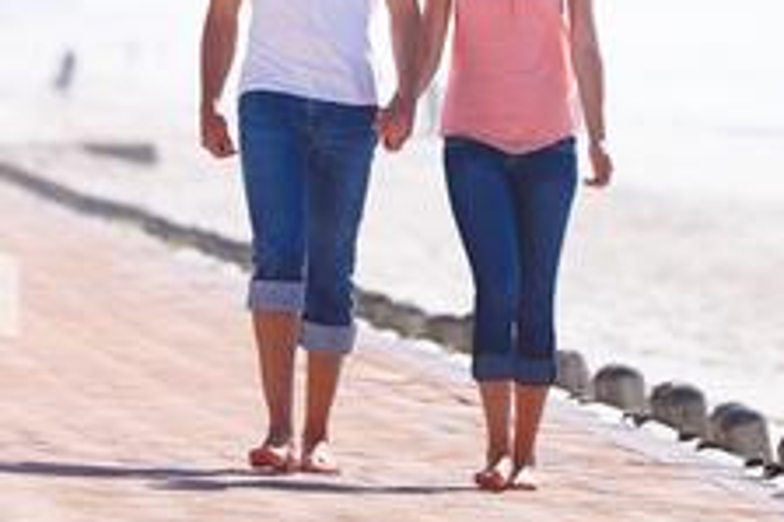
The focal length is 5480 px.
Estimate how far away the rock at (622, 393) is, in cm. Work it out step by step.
Edge pixels: (592, 389), (645, 389)
Real size ≈ 19.5 cm
Size in the image = 645 − 592 = 53 px
Distance from the camera = focal length × real size ÷ size in the image = 5480 × 19.5 ÷ 53 = 2016.2 cm
